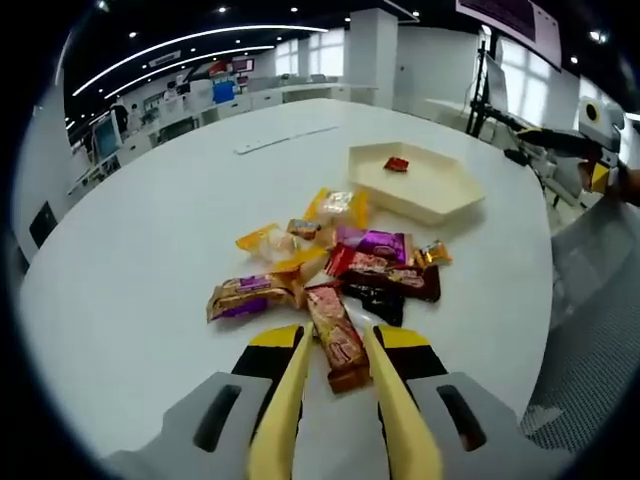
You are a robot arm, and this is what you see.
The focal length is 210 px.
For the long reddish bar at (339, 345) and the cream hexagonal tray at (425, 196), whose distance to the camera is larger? the cream hexagonal tray
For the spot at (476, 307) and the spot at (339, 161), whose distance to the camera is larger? the spot at (339, 161)
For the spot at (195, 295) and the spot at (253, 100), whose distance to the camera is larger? the spot at (253, 100)
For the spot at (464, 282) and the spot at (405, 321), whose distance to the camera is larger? the spot at (464, 282)
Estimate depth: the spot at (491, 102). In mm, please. 534 mm
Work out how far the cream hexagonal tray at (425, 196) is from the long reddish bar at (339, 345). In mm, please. 230 mm
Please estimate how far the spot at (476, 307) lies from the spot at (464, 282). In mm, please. 29 mm
